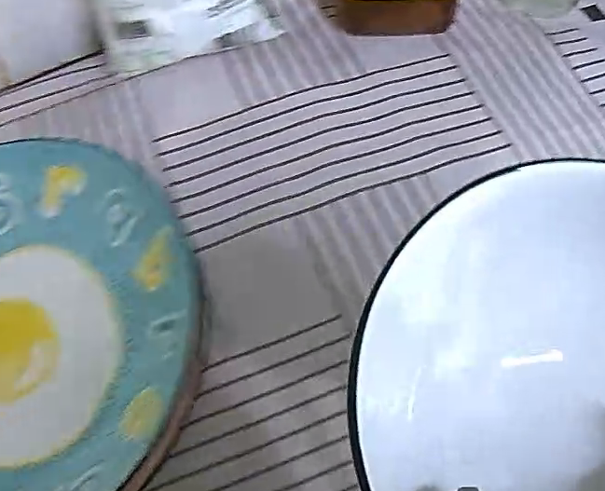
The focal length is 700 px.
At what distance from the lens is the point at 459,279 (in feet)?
0.50

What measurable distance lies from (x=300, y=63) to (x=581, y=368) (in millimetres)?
299

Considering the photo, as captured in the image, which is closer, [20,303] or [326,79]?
[20,303]

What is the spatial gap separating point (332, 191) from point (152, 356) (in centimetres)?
13.2

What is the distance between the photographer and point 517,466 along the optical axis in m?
0.15

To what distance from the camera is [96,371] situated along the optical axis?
29.5cm

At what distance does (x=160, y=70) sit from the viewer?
41.3 cm

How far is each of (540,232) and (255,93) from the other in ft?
0.89

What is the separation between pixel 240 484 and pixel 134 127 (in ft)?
0.70

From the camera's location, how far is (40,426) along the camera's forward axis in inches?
11.15

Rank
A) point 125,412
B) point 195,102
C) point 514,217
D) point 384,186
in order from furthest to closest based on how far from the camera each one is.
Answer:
point 195,102 > point 384,186 > point 125,412 > point 514,217

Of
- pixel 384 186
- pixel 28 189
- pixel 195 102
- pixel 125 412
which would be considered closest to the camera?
pixel 125 412

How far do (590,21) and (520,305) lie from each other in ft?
1.18

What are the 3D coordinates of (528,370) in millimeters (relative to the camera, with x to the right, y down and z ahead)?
(53, 29, 156)

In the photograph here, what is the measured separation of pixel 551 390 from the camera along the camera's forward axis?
15.6cm

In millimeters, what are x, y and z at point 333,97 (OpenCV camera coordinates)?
(16, -86, 396)

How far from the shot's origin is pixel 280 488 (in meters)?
0.29

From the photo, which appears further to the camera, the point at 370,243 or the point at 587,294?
the point at 370,243

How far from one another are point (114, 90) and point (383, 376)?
1.054ft

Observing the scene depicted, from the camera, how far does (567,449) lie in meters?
0.15

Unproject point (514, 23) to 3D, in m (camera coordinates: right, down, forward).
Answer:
(0.135, -0.151, 0.431)

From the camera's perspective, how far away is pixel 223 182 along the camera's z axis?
1.209 ft

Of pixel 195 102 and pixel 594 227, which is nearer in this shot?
pixel 594 227
